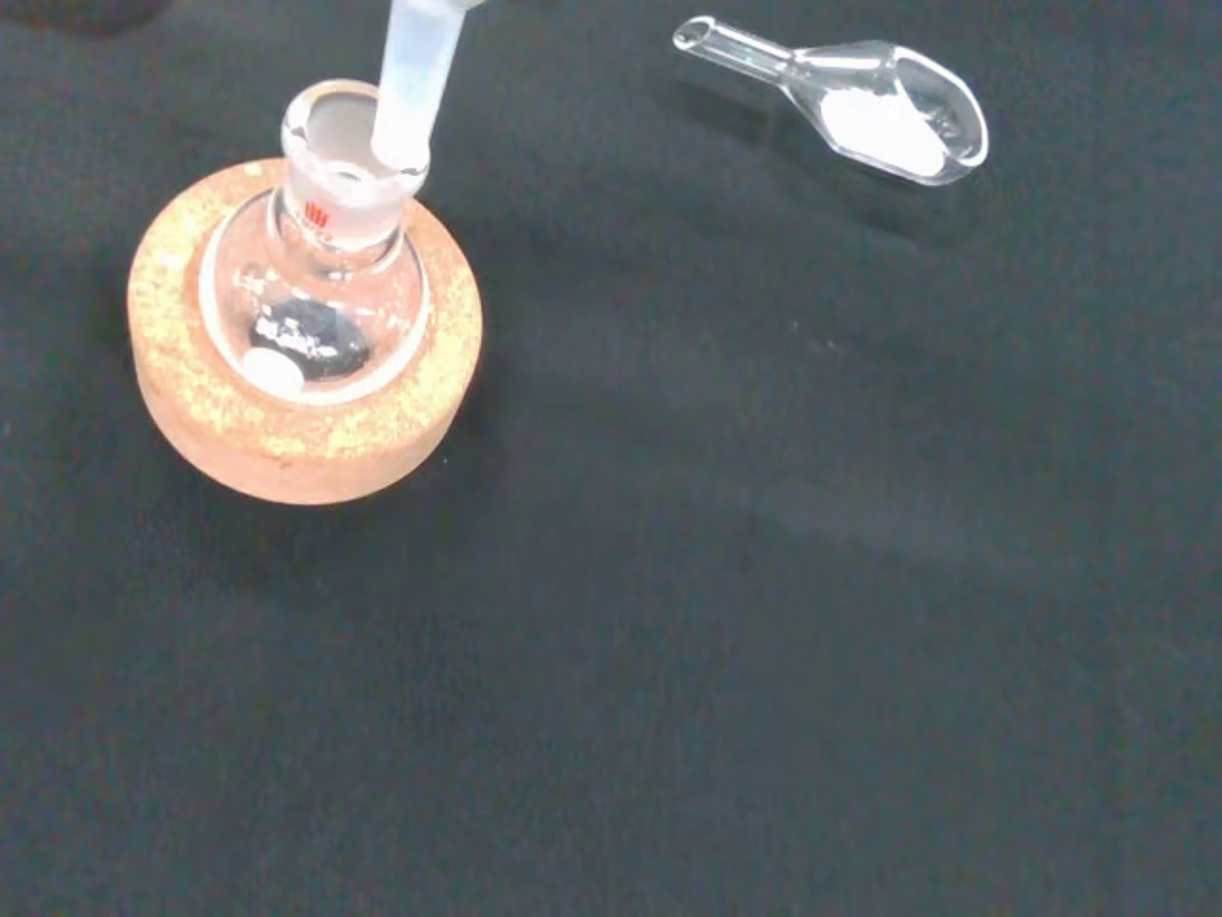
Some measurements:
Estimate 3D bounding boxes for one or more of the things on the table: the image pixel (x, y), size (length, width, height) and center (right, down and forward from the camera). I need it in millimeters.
1. glass weighing funnel: [892, 109], [107, 30, 22], [72, -115, 373] mm

